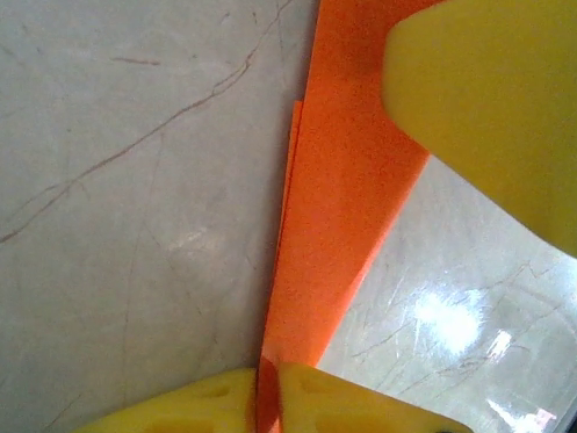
From where the picture was taken, the spot at x=107, y=346 is about 6.8 cm away.
The photo places the spot at x=518, y=144 at a depth of 5.7 cm.
The camera's distance to the spot at x=181, y=368 comes out to 7.9 cm.
Looking through the camera, the spot at x=180, y=13 is about 6.3 cm away.
